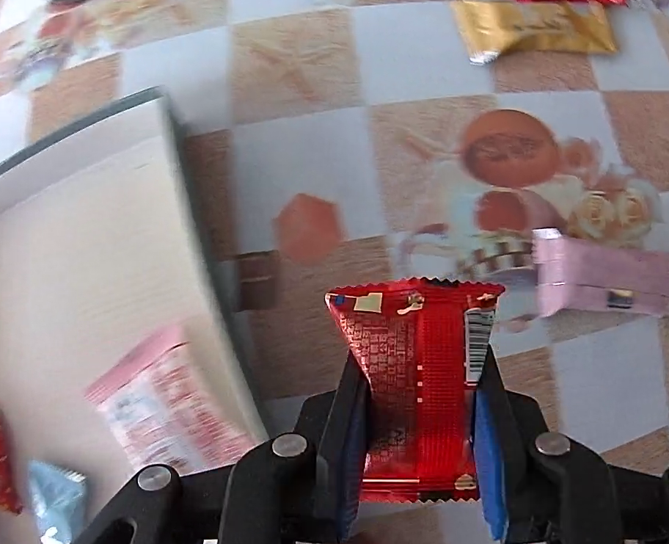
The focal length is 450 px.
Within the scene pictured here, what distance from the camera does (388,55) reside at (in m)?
0.209

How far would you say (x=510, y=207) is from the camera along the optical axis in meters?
0.198

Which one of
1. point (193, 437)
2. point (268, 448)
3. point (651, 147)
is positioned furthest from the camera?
point (651, 147)

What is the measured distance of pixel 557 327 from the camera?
7.53 inches

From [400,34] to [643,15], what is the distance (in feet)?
0.559

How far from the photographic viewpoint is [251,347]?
0.644 feet

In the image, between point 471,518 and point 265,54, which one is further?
point 265,54

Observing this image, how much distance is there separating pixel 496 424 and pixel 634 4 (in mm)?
289

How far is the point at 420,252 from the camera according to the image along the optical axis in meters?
0.198

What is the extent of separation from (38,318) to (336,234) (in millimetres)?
161

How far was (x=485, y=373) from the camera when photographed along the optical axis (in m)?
0.099

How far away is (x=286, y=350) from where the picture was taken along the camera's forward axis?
196mm

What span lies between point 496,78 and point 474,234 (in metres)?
0.085

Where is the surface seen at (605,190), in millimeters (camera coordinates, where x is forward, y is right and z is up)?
(197, 136, 41)

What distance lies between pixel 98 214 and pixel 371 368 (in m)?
0.170

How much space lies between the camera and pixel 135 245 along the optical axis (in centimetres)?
20.0

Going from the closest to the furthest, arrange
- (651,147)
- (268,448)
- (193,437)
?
(268,448)
(193,437)
(651,147)

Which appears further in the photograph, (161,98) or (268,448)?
(161,98)

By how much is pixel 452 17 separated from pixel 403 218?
0.118 m

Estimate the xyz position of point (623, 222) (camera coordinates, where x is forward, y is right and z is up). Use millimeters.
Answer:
(195, 146, 24)

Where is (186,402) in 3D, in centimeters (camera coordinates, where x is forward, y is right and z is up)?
(17.3, -6.2, -5.3)

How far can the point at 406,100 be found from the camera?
0.206 meters

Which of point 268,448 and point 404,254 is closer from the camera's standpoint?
point 268,448
